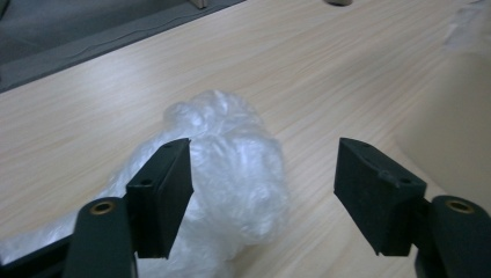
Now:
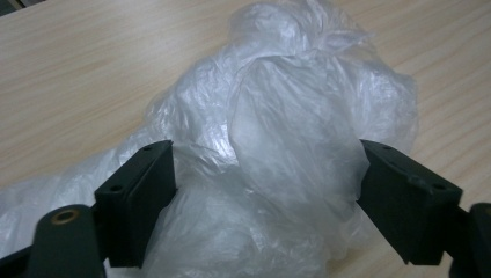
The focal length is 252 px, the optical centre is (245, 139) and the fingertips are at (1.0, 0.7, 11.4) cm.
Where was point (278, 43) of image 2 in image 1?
[191, 129]
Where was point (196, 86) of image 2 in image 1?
[140, 159]
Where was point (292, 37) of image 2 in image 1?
[199, 125]
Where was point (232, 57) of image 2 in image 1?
[163, 140]
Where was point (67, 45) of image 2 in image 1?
[42, 124]
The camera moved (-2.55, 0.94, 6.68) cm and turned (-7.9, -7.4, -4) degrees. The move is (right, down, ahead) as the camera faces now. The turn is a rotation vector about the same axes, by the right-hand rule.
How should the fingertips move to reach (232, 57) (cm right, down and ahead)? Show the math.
Match in image 1: (163, 140)
Lens distortion: small
Without the rotation = (163, 140) rotated by (7.9, 7.4, 4) degrees = (198, 101)
Parallax in y = 101 - 57 = 44 px
Pixels from centre = 101 - 139 = -38 px
Depth = (focal length × move down - pixels from centre × move ahead) / parallax = (252 × 0.94 - (-38) × 6.68) / 44 = (236.88 - (-253.84)) / 44 = 490.72 / 44 = 11.2 cm
Right of the camera = (x - centre x) × depth / focal length = (232 - 245) × 11.2 / 252 = -0.6 cm
Down from the camera = (y - centre y) × depth / focal length = (57 - 139) × 11.2 / 252 = -3.6 cm
From the fingertips = (right, down, depth) - fingertips = (-0.6, -3.6, 11.2) - (1.0, 0.7, 11.4) = (-1.6, -4.3, -0.2) cm
Between the fingers? no
